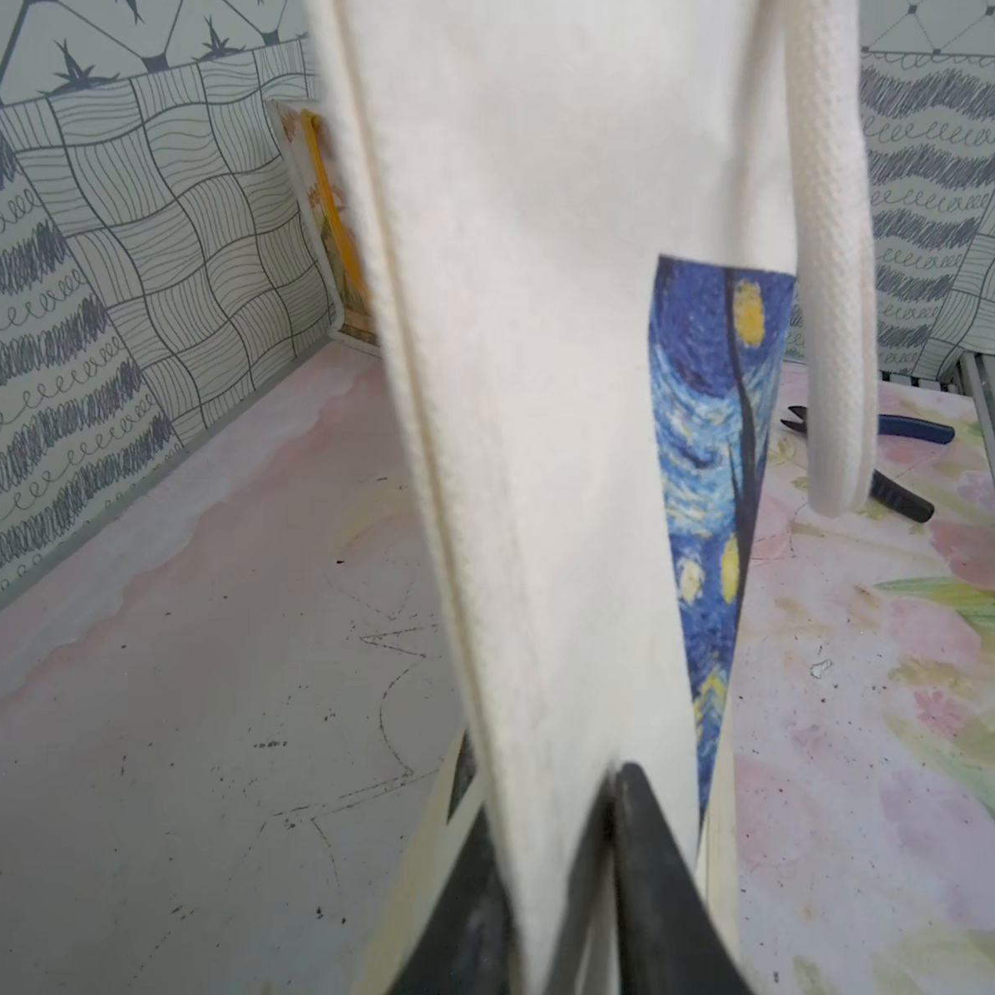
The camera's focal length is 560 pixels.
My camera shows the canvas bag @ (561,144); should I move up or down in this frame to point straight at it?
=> Up.
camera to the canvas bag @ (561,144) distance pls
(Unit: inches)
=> 2.8 inches.
